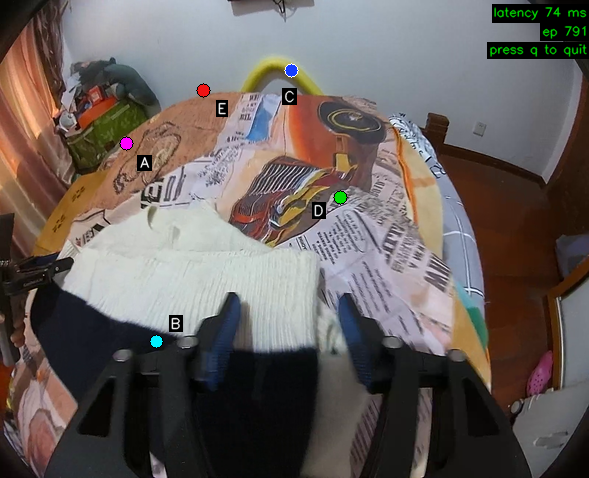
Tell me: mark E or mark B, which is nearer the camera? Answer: Mark B.
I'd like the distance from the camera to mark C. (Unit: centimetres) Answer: Approx. 93.1 cm.
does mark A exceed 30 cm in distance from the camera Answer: Yes.
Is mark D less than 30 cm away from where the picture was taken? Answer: Yes.
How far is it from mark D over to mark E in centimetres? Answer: Approx. 140.1 cm.
